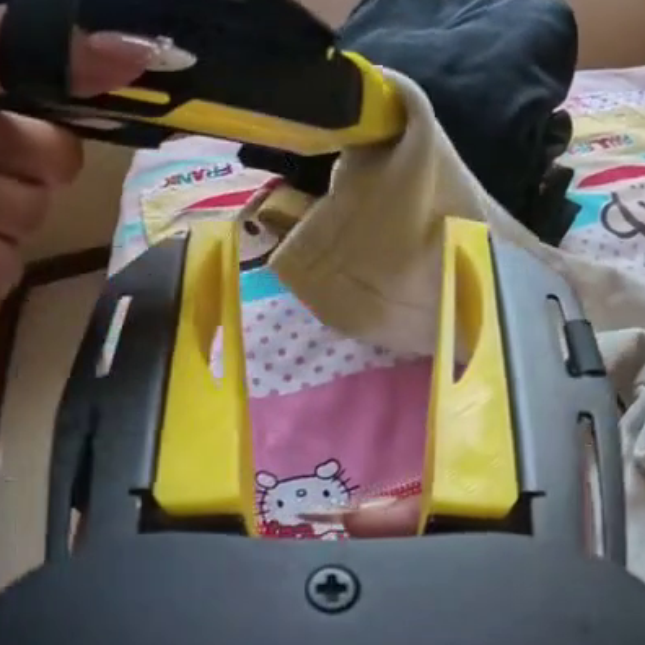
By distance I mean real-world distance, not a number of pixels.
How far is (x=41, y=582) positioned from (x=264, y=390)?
0.370 meters

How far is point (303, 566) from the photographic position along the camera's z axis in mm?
54

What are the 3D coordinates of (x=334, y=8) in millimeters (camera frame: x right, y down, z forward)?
(28, -729, 902)

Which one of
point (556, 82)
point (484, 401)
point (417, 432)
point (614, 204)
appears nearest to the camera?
point (484, 401)

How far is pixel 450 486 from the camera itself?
6.8 cm

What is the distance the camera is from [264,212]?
0.481m

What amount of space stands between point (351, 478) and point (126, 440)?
326 mm

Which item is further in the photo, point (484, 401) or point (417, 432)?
point (417, 432)

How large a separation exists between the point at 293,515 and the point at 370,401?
0.122 meters

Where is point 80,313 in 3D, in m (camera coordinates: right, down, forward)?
(-0.814, -0.007, 1.420)

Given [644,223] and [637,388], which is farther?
[644,223]

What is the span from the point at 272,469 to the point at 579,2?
140.6cm

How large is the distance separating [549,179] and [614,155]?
249mm

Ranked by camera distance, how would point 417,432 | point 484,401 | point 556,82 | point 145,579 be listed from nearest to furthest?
point 145,579 < point 484,401 < point 556,82 < point 417,432

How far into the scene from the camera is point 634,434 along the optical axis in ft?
1.092

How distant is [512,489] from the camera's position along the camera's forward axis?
0.067 meters

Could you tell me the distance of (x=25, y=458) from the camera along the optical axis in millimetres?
1125

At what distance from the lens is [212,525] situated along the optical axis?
0.067 m

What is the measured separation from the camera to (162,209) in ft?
1.810

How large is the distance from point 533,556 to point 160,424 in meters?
0.060

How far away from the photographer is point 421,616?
49mm

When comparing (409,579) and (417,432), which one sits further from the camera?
(417,432)

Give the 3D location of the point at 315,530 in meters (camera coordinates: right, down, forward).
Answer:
(-0.006, 0.165, 0.347)
